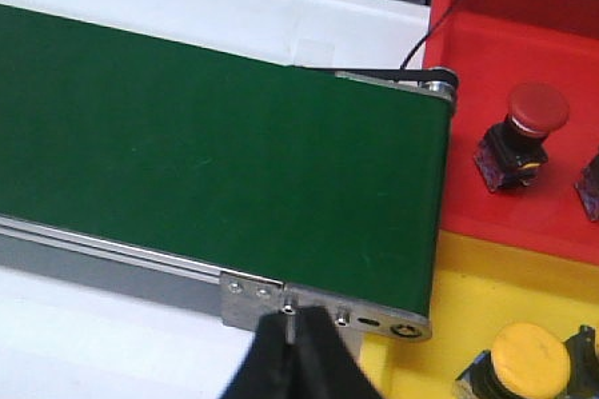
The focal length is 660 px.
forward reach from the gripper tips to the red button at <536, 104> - 30.7 centimetres
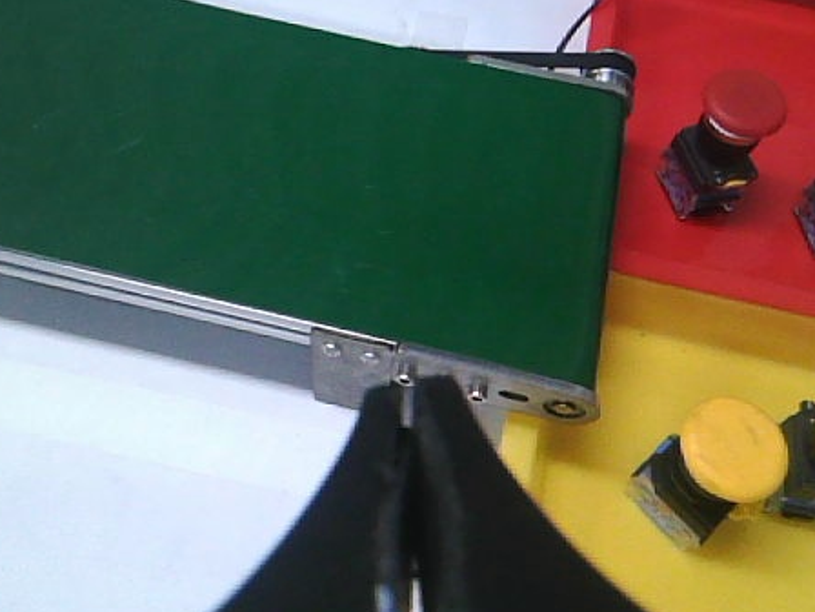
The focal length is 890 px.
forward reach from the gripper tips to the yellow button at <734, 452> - 17.5 centimetres
